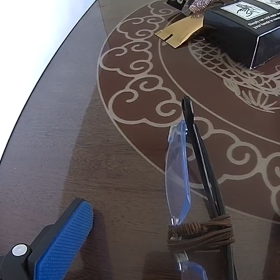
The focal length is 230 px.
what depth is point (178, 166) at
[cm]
The depth is 12.8 cm.
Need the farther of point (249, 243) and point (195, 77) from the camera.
Point (195, 77).
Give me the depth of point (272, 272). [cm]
8.7 cm or so.
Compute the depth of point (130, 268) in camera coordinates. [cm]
Around 10.4 cm.
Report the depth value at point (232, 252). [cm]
9.7 cm from the camera.
